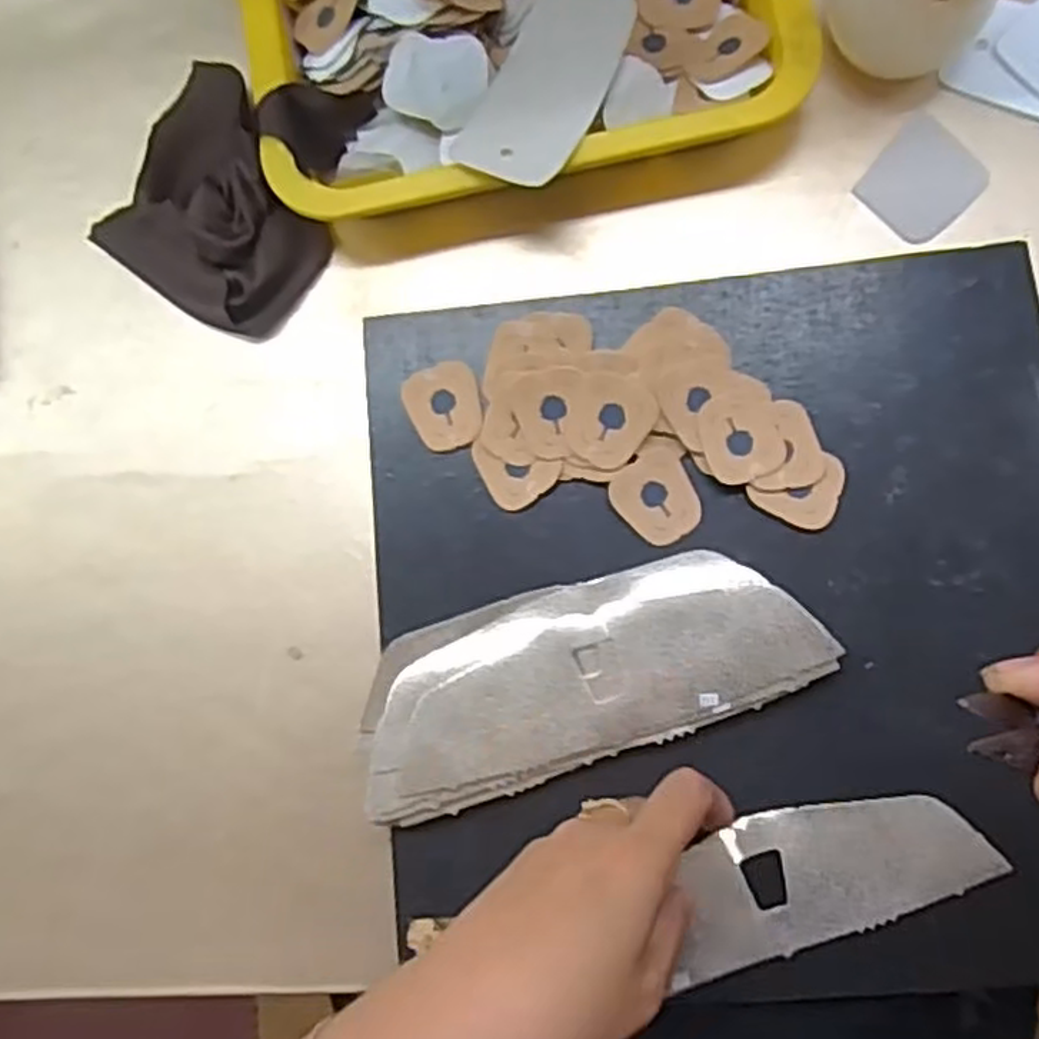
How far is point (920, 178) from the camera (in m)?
0.429
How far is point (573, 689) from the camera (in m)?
0.368
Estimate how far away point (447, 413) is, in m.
0.412
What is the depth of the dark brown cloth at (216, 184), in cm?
44.2
